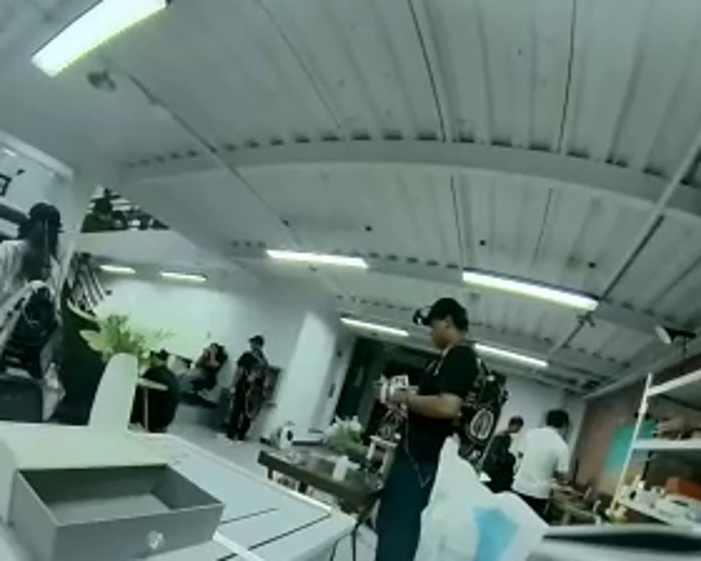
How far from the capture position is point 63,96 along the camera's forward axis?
2684mm

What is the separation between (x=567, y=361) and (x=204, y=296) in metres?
4.672

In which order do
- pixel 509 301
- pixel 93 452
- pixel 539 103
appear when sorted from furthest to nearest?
pixel 509 301, pixel 539 103, pixel 93 452

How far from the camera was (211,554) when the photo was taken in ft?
1.158

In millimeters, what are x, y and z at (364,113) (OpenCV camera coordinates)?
(109, -1090, 2578)

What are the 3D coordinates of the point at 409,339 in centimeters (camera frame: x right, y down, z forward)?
(71.0, 67.7, 455.6)

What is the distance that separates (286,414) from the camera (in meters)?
4.244

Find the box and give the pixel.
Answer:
(106, 512)

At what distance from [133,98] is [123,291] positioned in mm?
2791

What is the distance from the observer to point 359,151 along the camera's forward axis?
279.8 cm

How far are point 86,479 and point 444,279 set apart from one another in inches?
157.22

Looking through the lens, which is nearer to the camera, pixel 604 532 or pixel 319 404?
pixel 604 532

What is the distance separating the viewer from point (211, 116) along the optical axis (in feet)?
9.423

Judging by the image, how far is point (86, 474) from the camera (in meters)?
0.333

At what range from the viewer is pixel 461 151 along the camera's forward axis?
2.542 m

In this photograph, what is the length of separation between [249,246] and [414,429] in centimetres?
364.3

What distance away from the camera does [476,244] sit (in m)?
3.684

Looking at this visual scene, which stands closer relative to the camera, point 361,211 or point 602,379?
point 361,211
